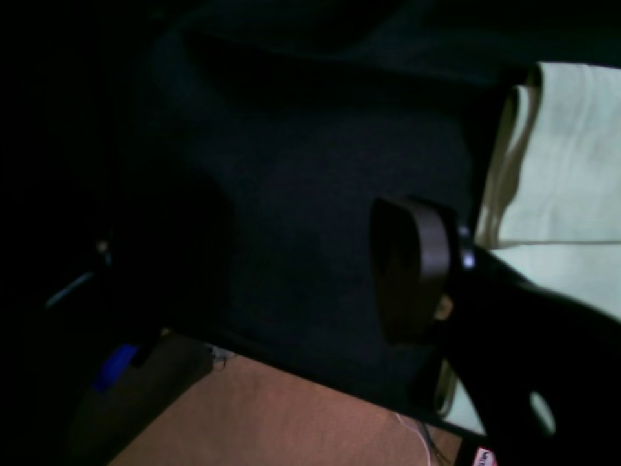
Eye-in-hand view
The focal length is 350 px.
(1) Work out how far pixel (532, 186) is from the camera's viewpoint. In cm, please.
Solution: Estimated at 17.5 cm.
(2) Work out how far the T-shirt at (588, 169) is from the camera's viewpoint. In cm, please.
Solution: Estimated at 17.1 cm.
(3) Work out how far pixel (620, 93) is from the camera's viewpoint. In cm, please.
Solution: Estimated at 16.3 cm.
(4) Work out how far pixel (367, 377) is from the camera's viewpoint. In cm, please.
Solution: Estimated at 21.1 cm.
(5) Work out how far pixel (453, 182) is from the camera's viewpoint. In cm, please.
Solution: Estimated at 19.0 cm.
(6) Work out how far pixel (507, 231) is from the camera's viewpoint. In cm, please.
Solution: Estimated at 18.2 cm.
